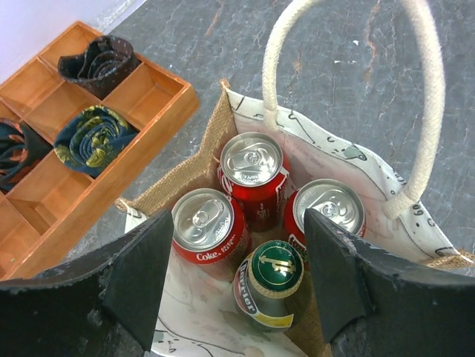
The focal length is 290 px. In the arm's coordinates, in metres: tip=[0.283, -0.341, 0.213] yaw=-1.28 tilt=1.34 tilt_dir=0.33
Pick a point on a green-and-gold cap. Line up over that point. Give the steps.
Green-and-gold cap: pixel (276, 271)
Where the gripper would land: (266, 271)
Gap right in the picture ≈ 0.018 m
Gap up in the picture ≈ -0.027 m
Picture right, in the arm's axes = (cos(yaw), sin(yaw)) = (cos(-1.28), sin(-1.28)) = (0.287, -0.958)
Picture up, in the arm's axes = (-sin(yaw), cos(yaw)) = (0.958, 0.287)
Move = gap right × picture right + gap up × picture up = 0.018 × (0.287, -0.958) + (-0.027) × (0.958, 0.287) = (-0.021, -0.025) m
New position = tip + move = (0.283, -0.341) + (-0.021, -0.025) = (0.262, -0.366) m
Distance to move = √((-0.021)² + (-0.025)²) = 0.033 m
Lined up already (within 0.02 m)? 0.033 ≥ 0.02, so no
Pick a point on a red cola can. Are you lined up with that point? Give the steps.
Red cola can: pixel (211, 237)
Where the gripper would land: (266, 271)
Gap right in the picture ≈ -0.033 m
Gap up in the picture ≈ 0.010 m
Picture right, in the arm's axes = (cos(yaw), sin(yaw)) = (cos(-1.28), sin(-1.28)) = (0.287, -0.958)
Picture up, in the arm's axes = (-sin(yaw), cos(yaw)) = (0.958, 0.287)
Move = gap right × picture right + gap up × picture up = -0.033 × (0.287, -0.958) + 0.010 × (0.958, 0.287) = (0.000, 0.034) m
New position = tip + move = (0.283, -0.341) + (0.000, 0.034) = (0.283, -0.307) m
Distance to move = √(0.000² + 0.034²) = 0.034 m
Lined up (within 0.02 m)? 0.034 ≥ 0.02, so no
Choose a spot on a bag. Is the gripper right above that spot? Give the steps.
Bag: pixel (198, 323)
Where the gripper would land: (266, 271)
Gap right in the picture ≈ -0.047 m
Gap up in the picture ≈ -0.051 m
Picture right, in the arm's axes = (cos(yaw), sin(yaw)) = (cos(-1.28), sin(-1.28)) = (0.287, -0.958)
Picture up, in the arm's axes = (-sin(yaw), cos(yaw)) = (0.958, 0.287)
Move = gap right × picture right + gap up × picture up = -0.047 × (0.287, -0.958) + (-0.051) × (0.958, 0.287) = (-0.062, 0.030) m
New position = tip + move = (0.283, -0.341) + (-0.062, 0.030) = (0.221, -0.311) m
Distance to move = √((-0.062)² + 0.030²) = 0.069 m
Lined up (within 0.02 m)? 0.069 ≥ 0.02, so no
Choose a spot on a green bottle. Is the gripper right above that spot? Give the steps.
Green bottle: pixel (271, 285)
Where the gripper would land: (266, 271)
Gap right in the picture ≈ 0.015 m
Gap up in the picture ≈ -0.034 m
Picture right, in the arm's axes = (cos(yaw), sin(yaw)) = (cos(-1.28), sin(-1.28)) = (0.287, -0.958)
Picture up, in the arm's axes = (-sin(yaw), cos(yaw)) = (0.958, 0.287)
Move = gap right × picture right + gap up × picture up = 0.015 × (0.287, -0.958) + (-0.034) × (0.958, 0.287) = (-0.028, -0.024) m
New position = tip + move = (0.283, -0.341) + (-0.028, -0.024) = (0.255, -0.365) m
Distance to move = √((-0.028)² + (-0.024)²) = 0.037 m
Lined up (within 0.02 m)? 0.037 ≥ 0.02, so no
